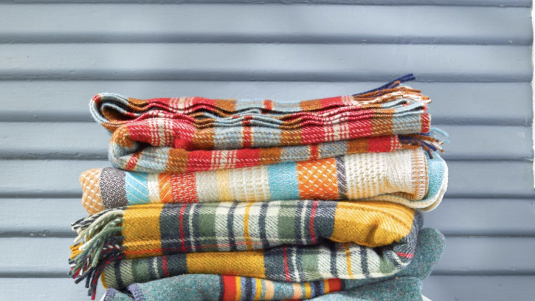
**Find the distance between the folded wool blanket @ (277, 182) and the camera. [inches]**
About 31.9 inches

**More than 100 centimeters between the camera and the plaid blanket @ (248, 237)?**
Nope

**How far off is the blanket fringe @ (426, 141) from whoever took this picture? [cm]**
About 82.2 centimeters

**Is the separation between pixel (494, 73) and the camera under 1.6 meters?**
Yep

